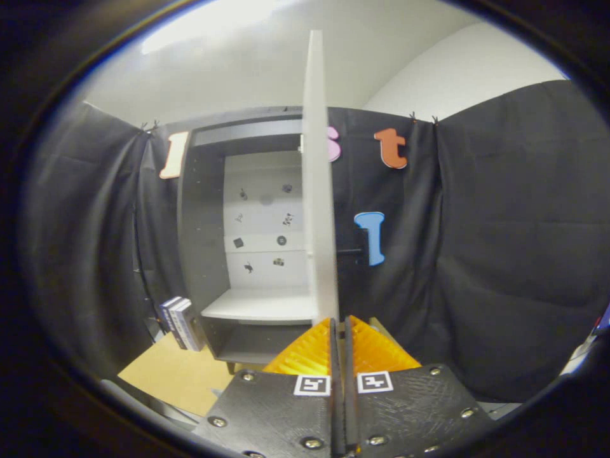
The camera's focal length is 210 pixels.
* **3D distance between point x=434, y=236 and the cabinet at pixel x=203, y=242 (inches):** 42.7
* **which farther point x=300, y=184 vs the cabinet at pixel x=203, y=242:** point x=300, y=184
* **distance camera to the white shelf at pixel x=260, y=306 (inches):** 22.7
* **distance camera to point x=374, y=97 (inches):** 66.4
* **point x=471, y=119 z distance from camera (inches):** 26.2
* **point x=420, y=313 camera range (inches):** 38.9
